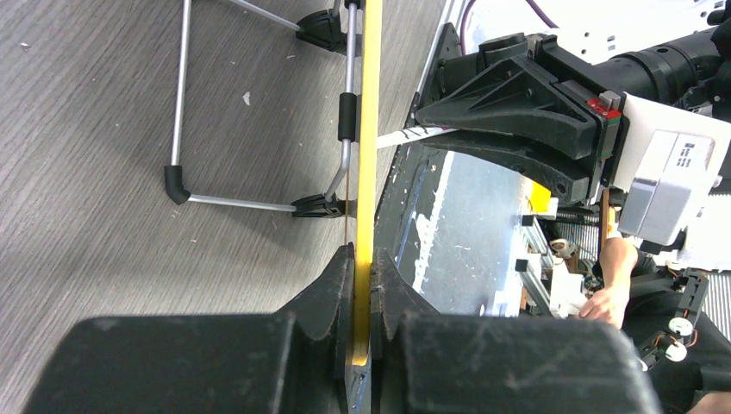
Quick one: depth of the spot at pixel (199, 291)? 25.8 centimetres
How far from the camera would you say the spot at pixel (259, 185) is? 29.8 centimetres
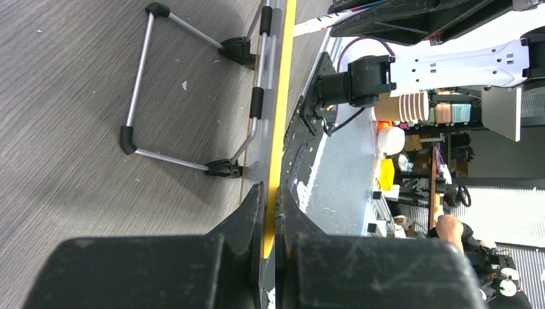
Quick one: depth of the spot at pixel (360, 232)? 80.4 centimetres
How far from the camera would you say the spot at pixel (71, 28) is? 21.9 centimetres
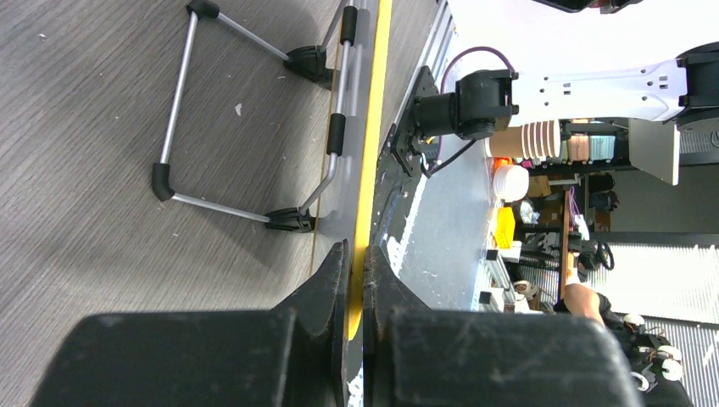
Quick one: depth of the spot at pixel (297, 258)? 36.1 centimetres
How far from the camera would you say the spot at pixel (270, 93) is? 33.6 centimetres
